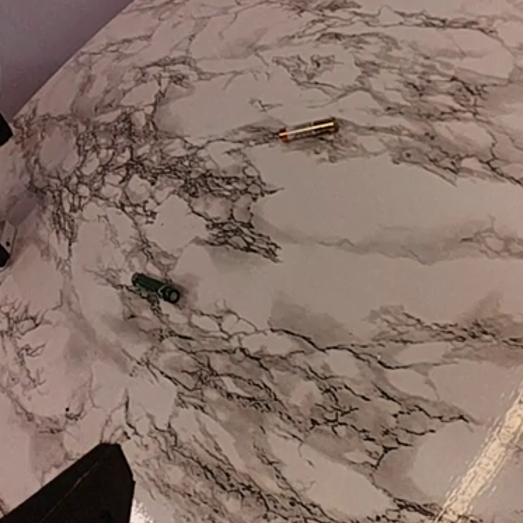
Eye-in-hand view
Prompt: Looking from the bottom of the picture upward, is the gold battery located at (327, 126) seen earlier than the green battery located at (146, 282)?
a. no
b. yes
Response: a

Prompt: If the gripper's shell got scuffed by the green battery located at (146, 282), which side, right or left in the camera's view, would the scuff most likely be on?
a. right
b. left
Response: b

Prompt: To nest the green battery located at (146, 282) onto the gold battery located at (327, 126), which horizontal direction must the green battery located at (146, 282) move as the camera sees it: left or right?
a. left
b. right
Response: b

